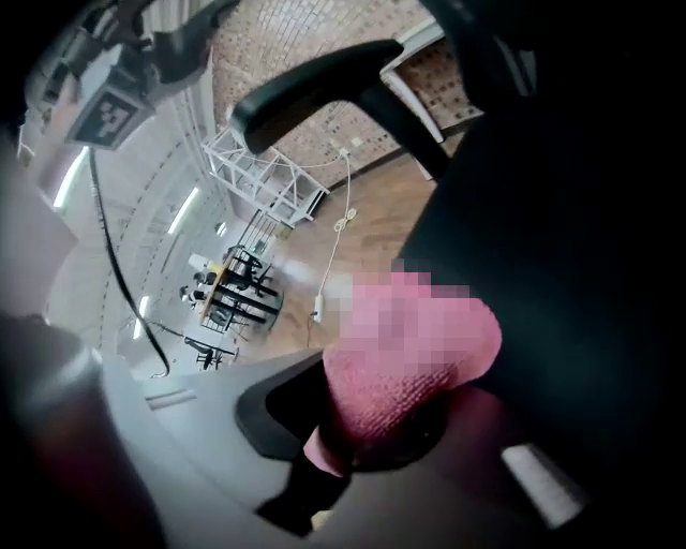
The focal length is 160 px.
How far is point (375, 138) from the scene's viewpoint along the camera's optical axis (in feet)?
4.22

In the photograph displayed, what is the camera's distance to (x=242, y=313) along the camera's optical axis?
1749 millimetres

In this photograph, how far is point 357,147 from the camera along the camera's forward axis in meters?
1.47

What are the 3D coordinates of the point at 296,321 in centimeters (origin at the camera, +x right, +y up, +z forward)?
(-41.8, -45.2, 133.6)

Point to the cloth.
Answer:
[413,359]

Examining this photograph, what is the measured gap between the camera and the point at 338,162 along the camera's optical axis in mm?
1798

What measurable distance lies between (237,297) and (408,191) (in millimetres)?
1821

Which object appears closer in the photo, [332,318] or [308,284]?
[332,318]

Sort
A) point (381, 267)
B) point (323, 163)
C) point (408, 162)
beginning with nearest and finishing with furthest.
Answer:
point (381, 267) < point (408, 162) < point (323, 163)

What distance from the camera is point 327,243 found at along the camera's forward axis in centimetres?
158.7

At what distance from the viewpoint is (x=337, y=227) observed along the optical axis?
1.58 metres

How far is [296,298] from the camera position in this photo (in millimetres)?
1537

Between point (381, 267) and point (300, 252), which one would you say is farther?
point (300, 252)

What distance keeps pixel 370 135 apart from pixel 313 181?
128.8 cm

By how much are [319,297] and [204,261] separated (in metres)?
1.34

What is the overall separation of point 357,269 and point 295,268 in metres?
1.15

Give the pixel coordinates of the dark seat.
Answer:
(568, 214)

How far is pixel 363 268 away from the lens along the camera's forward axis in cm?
101.1

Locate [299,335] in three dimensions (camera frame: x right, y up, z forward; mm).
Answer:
(-354, -520, 1197)
